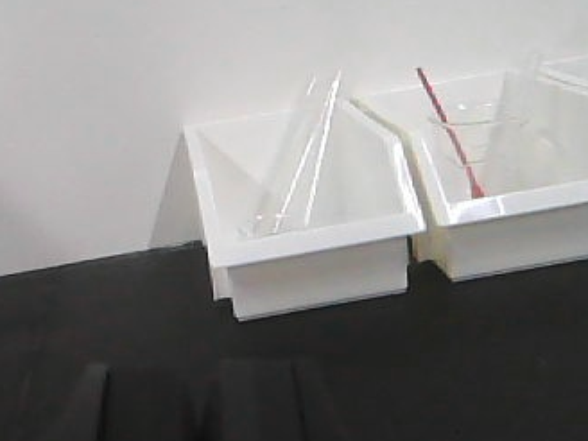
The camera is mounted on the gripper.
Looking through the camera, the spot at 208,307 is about 69.4 cm away.
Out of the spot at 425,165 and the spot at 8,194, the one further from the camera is the spot at 8,194.
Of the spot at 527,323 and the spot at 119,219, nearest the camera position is the spot at 527,323.
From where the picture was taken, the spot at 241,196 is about 82.7 cm away.
